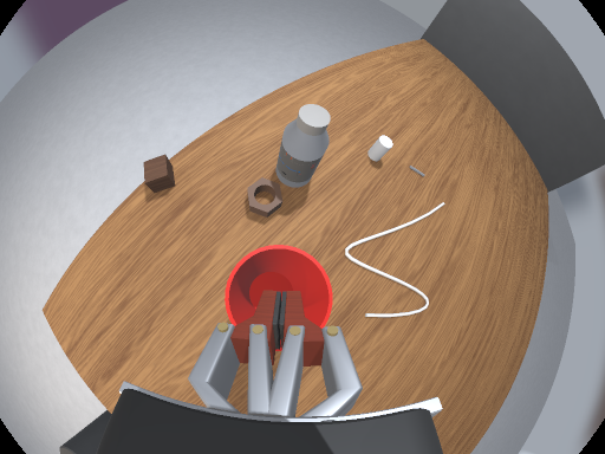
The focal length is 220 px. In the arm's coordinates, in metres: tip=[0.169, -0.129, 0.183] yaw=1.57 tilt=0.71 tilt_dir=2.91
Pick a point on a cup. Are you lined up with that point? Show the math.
Cup: pixel (277, 280)
Where the gripper would land if it went straight down: (268, 294)
Offset right in the picture ≈ 0.009 m
Offset up in the picture ≈ 0.016 m
Picture right, in the arm's axes = (cos(yaw), sin(yaw)) = (cos(1.57), sin(1.57)) = (0.001, 1.000)
Picture up, in the arm's axes = (-sin(yaw), cos(yaw)) = (-1.000, 0.001)
Move = offset right · picture right + offset up · picture up = 0.009 · (0.001, 1.000) + 0.016 · (-1.000, 0.001) = (-0.016, 0.009) m
Goal = tip + move = (0.169, -0.129) + (-0.016, 0.009) = (0.153, -0.120) m
Length of the move = √((-0.016)² + 0.009²) = 0.018 m
Lined up (within 0.02 m)? 0.018 < 0.02, so yes
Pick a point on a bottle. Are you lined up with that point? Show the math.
Bottle: pixel (303, 146)
Where the gripper would land if it went straight down: (268, 294)
Offset right in the picture ≈ 0.021 m
Offset up in the picture ≈ 0.139 m
Picture right, in the arm's axes = (cos(yaw), sin(yaw)) = (cos(1.57), sin(1.57)) = (0.001, 1.000)
Picture up, in the arm's axes = (-sin(yaw), cos(yaw)) = (-1.000, 0.001)
Move = offset right · picture right + offset up · picture up = 0.021 · (0.001, 1.000) + 0.139 · (-1.000, 0.001) = (-0.139, 0.021) m
Goal = tip + move = (0.169, -0.129) + (-0.139, 0.021) = (0.030, -0.108) m
Length of the move = √((-0.139)² + 0.021²) = 0.141 m
Lined up (within 0.02 m)? 0.141 ≥ 0.02, so no
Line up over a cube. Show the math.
Cube: pixel (158, 174)
Where the gripper would land if it went straight down: (268, 294)
Offset right in the picture ≈ -0.141 m
Offset up in the picture ≈ 0.128 m
Picture right, in the arm's axes = (cos(yaw), sin(yaw)) = (cos(1.57), sin(1.57)) = (0.001, 1.000)
Picture up, in the arm's axes = (-sin(yaw), cos(yaw)) = (-1.000, 0.001)
Move = offset right · picture right + offset up · picture up = -0.141 · (0.001, 1.000) + 0.128 · (-1.000, 0.001) = (-0.128, -0.141) m
Goal = tip + move = (0.169, -0.129) + (-0.128, -0.141) = (0.041, -0.270) m
Length of the move = √((-0.128)² + (-0.141)²) = 0.190 m
Lined up before moving (within 0.02 m)? 0.190 ≥ 0.02, so no
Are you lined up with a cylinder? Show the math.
Cylinder: pixel (379, 148)
Where the gripper would land if it went straight down: (268, 294)
Offset right in the picture ≈ 0.146 m
Offset up in the picture ≈ 0.198 m
Picture right, in the arm's axes = (cos(yaw), sin(yaw)) = (cos(1.57), sin(1.57)) = (0.001, 1.000)
Picture up, in the arm's axes = (-sin(yaw), cos(yaw)) = (-1.000, 0.001)
Move = offset right · picture right + offset up · picture up = 0.146 · (0.001, 1.000) + 0.198 · (-1.000, 0.001) = (-0.198, 0.146) m
Goal = tip + move = (0.169, -0.129) + (-0.198, 0.146) = (-0.029, 0.017) m
Length of the move = √((-0.198)² + 0.146²) = 0.246 m
Lined up (within 0.02 m)? 0.246 ≥ 0.02, so no
